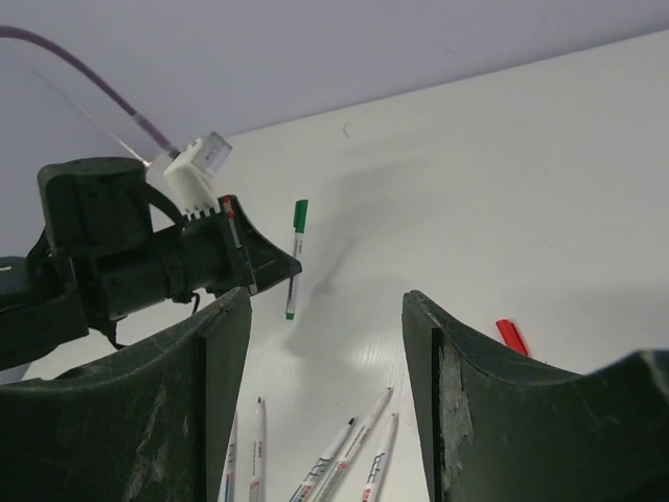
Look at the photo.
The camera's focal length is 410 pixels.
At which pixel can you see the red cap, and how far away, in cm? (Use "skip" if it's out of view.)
<511, 335>, 35.3 cm
